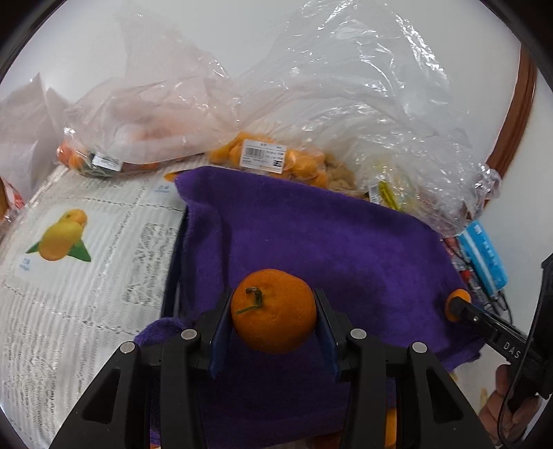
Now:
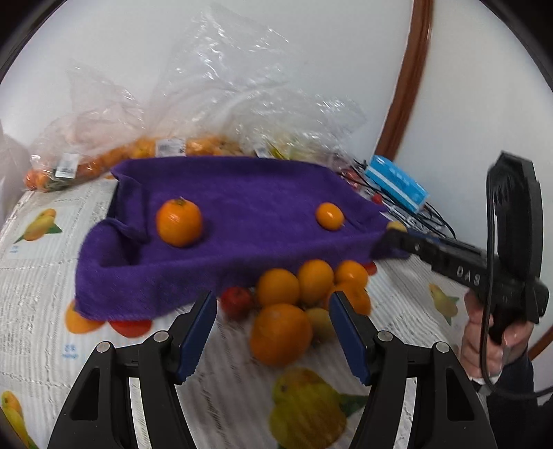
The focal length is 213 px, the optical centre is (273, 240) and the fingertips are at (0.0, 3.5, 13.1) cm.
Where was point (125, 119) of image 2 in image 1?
[209, 106]
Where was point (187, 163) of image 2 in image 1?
[285, 191]
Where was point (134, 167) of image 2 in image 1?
[212, 184]
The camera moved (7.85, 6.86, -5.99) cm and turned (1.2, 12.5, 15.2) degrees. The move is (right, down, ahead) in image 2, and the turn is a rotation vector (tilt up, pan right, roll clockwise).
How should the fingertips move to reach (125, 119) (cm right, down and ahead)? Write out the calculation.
Match in image 1: (209, 106)
Lens distortion: too large to triangulate
Depth by eye ≈ 18.6 cm
Right of the camera ≈ -18.5 cm
Down from the camera ≈ -15.2 cm
From the fingertips = (right, down, depth) - fingertips = (-18.5, -15.2, 18.6) - (0.0, 3.5, 13.1) = (-18.5, -18.7, 5.5) cm
If I closed now, would that point be between the fingertips? no
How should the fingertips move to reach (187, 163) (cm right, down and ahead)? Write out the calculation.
Match in image 1: (285, 191)
Lens distortion: too large to triangulate
Depth by eye ≈ 27.0 cm
Right of the camera ≈ -12.1 cm
Down from the camera ≈ -10.9 cm
From the fingertips = (right, down, depth) - fingertips = (-12.1, -10.9, 27.0) - (0.0, 3.5, 13.1) = (-12.1, -14.4, 13.9) cm
If I closed now, would that point be between the fingertips? no
